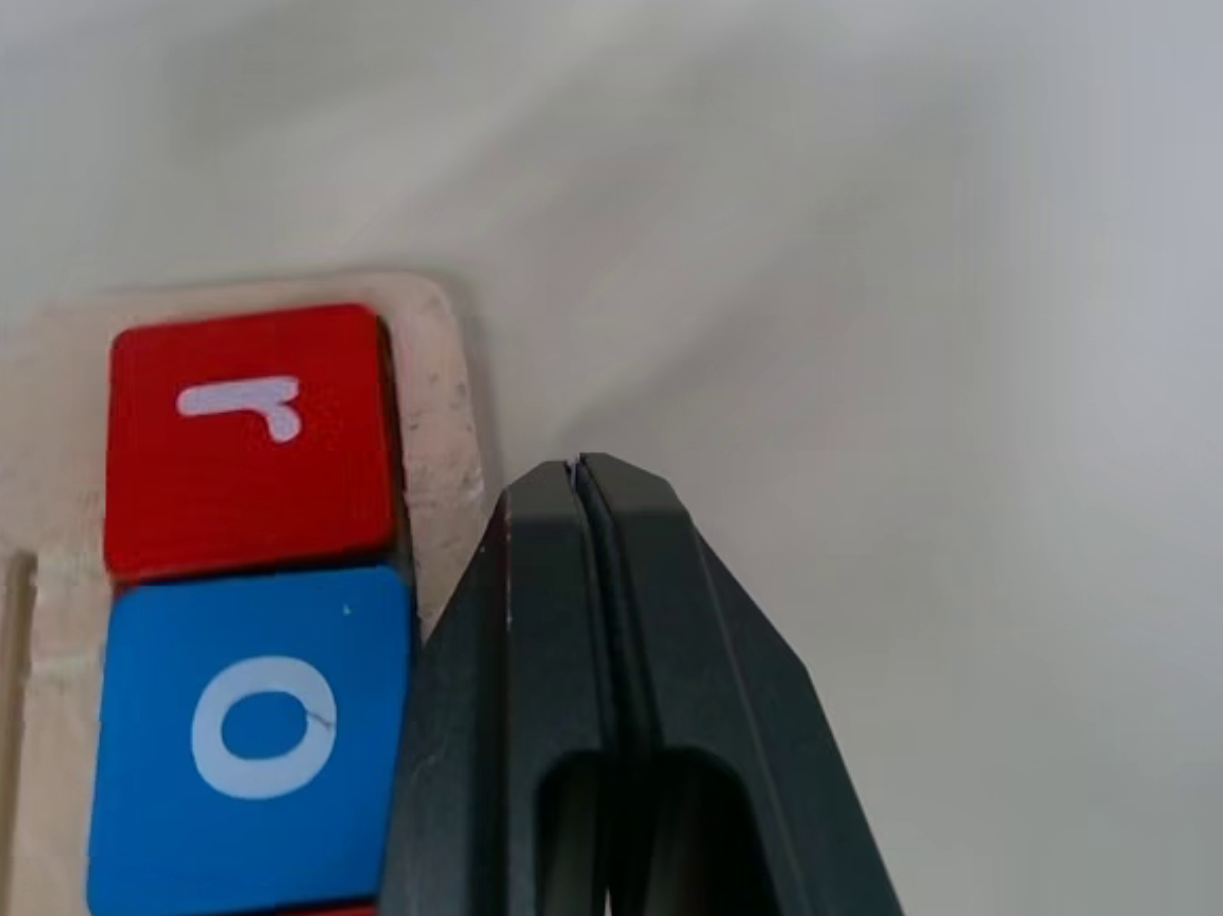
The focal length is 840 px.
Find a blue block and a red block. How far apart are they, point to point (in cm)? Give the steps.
Blue block: at (252, 707), depth ≈ 8.7 cm
Red block: at (252, 436), depth ≈ 10.0 cm
Offset in the image plane ≈ 2.8 cm
Depth offset = 10.0 - 8.7 = 1.3 cm
Distance = √(offset in the image plane² + depth offset²) = √(2.8² + 1.3²) = 3.1 cm
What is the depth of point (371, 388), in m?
0.104
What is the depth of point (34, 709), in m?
0.094
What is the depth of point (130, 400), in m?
0.101
